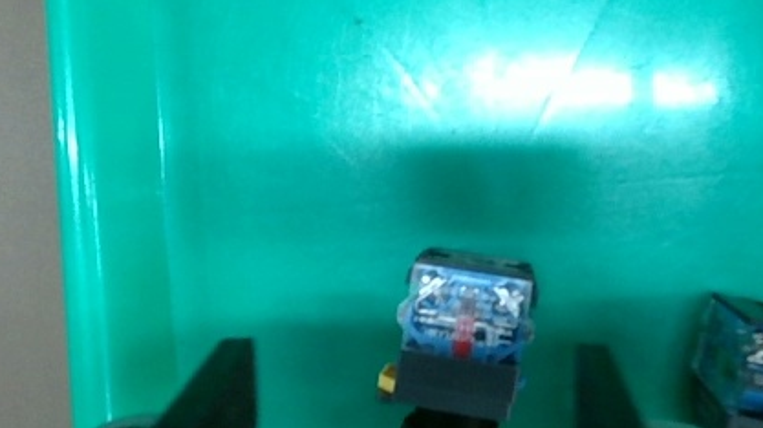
Q: Quick check: fingertips to the green button at x=460, y=408, along the approach axis, how far? Give it in inches.
A: 0.9 inches
Q: What planar nudge makes the fingers point straight at the green button at x=460, y=408? Give it in inches.
A: 0.4 inches to the right, then 0.8 inches down
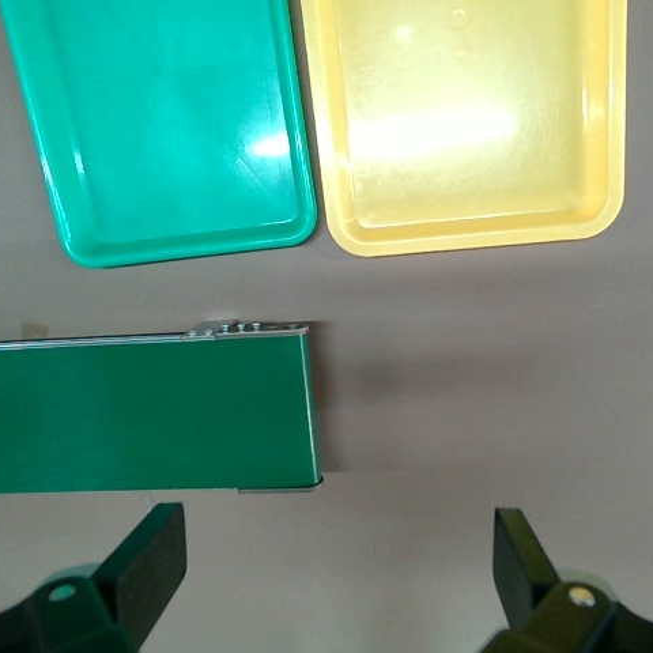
Q: Quick check: fingertips to the yellow tray at x=471, y=123, along the approach axis, how far? Give it in inches.
A: 13.4 inches
Q: What planar nudge makes the fingers point straight at the yellow tray at x=471, y=123? Give it in inches.
A: 3.9 inches to the right, then 8.2 inches up
